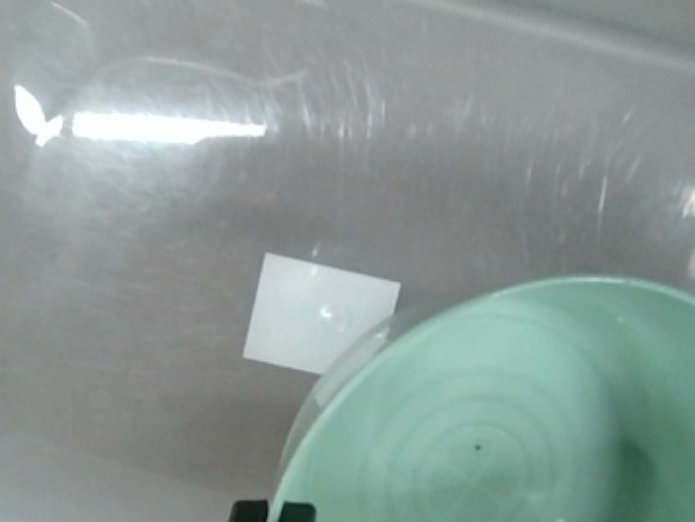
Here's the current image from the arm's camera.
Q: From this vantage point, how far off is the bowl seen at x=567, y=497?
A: Roughly 205 millimeters.
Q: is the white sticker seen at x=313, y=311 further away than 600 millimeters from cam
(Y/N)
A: N.
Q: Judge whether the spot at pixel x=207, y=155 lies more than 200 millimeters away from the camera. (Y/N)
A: Y.
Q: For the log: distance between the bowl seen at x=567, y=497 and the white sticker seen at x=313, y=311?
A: Roughly 95 millimeters.
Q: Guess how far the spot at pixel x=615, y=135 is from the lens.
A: Roughly 244 millimeters.
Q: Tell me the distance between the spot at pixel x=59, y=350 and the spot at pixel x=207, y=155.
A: Roughly 81 millimeters.
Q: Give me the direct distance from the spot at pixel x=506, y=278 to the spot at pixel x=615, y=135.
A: Roughly 56 millimeters.
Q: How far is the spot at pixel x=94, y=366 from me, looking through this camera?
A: Roughly 246 millimeters.
